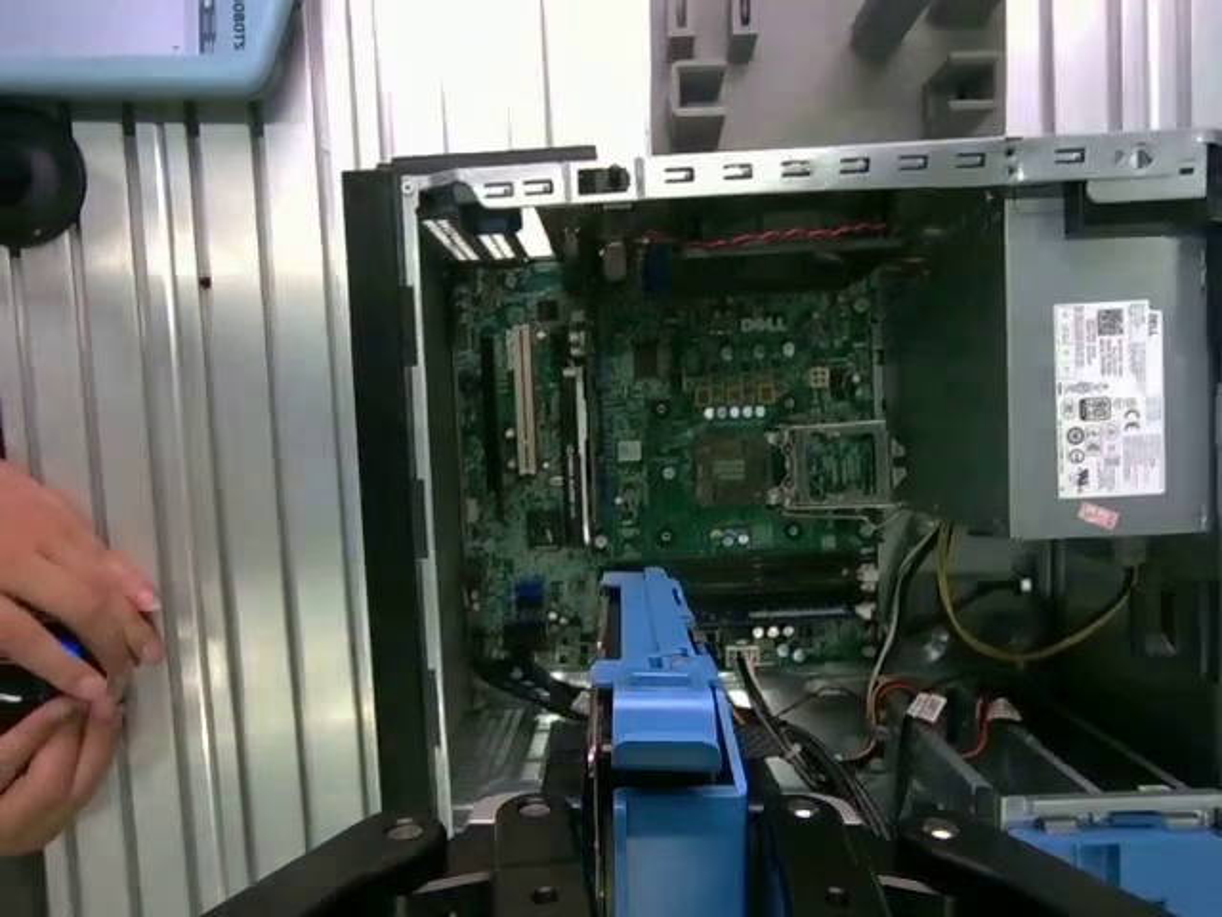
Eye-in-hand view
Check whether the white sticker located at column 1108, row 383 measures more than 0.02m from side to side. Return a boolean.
True
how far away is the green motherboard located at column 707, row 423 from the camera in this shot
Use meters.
0.447m.
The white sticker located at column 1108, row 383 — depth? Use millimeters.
300mm.
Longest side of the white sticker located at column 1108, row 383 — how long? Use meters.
0.078m.
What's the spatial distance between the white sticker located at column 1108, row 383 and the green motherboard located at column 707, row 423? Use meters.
0.204m.
